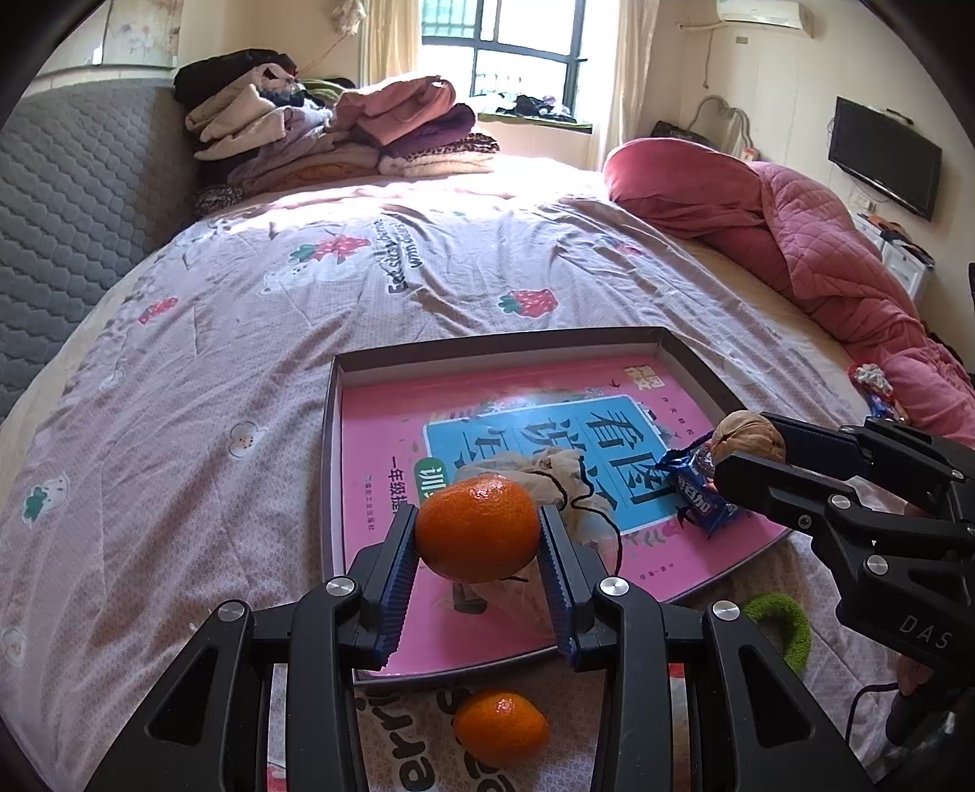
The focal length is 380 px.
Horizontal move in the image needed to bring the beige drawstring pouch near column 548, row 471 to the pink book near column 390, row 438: left.
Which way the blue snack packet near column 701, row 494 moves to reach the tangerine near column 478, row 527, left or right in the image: left.
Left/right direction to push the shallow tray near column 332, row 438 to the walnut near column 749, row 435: right.
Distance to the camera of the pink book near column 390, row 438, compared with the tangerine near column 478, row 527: farther.
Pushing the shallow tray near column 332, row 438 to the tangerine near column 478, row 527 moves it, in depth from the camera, closer
